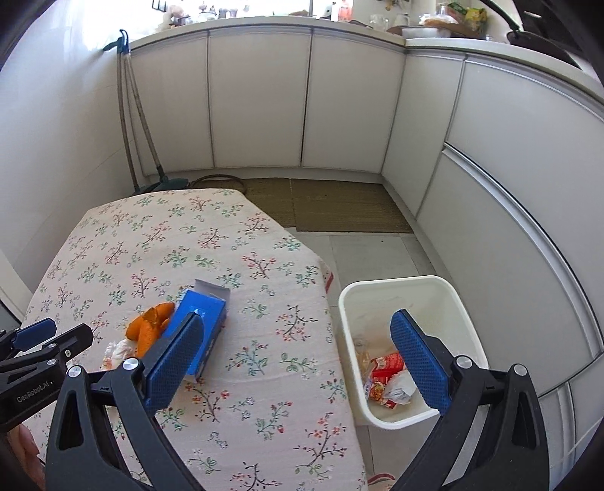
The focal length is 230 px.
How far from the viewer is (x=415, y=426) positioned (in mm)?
383

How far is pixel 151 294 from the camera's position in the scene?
0.310 metres

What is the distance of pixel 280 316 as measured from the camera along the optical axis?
0.306 metres

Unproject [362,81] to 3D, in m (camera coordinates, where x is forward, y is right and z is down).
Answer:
(0.758, 0.272, -0.706)

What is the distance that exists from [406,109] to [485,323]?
0.844 meters

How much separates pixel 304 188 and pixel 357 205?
0.261 meters

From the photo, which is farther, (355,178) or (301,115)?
(355,178)

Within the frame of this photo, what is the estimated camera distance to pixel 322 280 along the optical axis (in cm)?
37.2

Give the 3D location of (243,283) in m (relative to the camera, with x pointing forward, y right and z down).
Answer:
(0.343, -0.082, 0.051)

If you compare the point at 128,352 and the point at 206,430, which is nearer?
the point at 206,430

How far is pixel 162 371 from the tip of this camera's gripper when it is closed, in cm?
8.2

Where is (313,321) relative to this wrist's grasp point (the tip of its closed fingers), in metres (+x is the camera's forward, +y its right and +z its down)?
(0.173, 0.021, 0.060)

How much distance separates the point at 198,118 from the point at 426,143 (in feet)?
3.011

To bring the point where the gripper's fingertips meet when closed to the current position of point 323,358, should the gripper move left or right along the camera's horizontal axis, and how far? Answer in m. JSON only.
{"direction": "right", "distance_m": 0.031}

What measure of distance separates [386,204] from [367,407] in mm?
970

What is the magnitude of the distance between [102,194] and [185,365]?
95.5 cm

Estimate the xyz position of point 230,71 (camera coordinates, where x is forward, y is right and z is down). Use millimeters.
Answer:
(697, -264, -706)

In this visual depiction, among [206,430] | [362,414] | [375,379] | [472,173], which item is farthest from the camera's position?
[472,173]

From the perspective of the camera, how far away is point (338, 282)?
2.280ft

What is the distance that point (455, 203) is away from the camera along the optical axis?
576mm

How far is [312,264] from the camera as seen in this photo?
15.17 inches

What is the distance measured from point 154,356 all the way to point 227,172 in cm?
110.5

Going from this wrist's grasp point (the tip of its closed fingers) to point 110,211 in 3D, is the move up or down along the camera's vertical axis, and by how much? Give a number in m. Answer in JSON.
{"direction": "up", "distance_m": 0.133}

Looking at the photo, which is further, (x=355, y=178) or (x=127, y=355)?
(x=355, y=178)

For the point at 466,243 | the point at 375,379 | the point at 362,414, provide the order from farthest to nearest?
the point at 466,243 → the point at 375,379 → the point at 362,414

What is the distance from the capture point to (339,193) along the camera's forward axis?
1.061 metres

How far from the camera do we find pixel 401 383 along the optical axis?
39.8 cm
